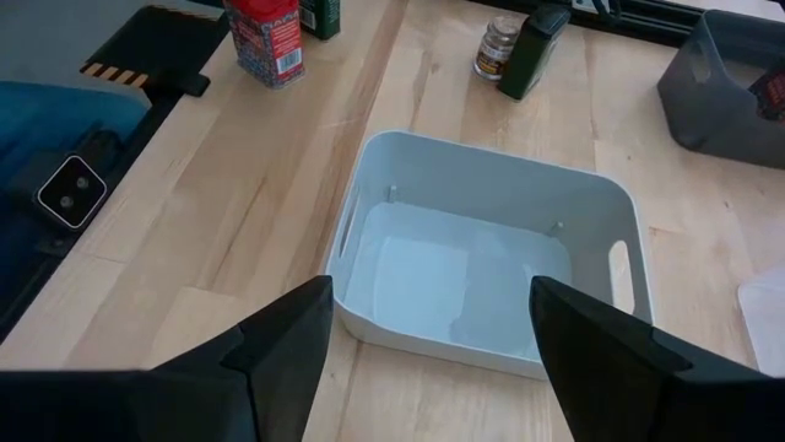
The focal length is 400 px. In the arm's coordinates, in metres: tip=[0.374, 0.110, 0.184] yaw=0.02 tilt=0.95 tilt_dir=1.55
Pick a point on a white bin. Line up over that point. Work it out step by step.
White bin: pixel (491, 251)
Where the gripper would land: (396, 405)
Gap right in the picture ≈ 0.080 m
Gap up in the picture ≈ 0.120 m
Picture right, in the arm's axes = (cos(yaw), sin(yaw)) = (cos(0.02), sin(0.02)) = (1.000, 0.020)
Picture up, in the arm's axes = (-sin(yaw), cos(yaw)) = (-0.020, 1.000)
Move = gap right · picture right + gap up · picture up = 0.080 · (1.000, 0.020) + 0.120 · (-0.020, 1.000) = (0.078, 0.122) m
New position = tip + move = (0.374, 0.110) + (0.078, 0.122) = (0.452, 0.232) m
Length of the move = √(0.078² + 0.122²) = 0.145 m
Lined up before the move (within 0.02 m)? 0.145 ≥ 0.02, so no
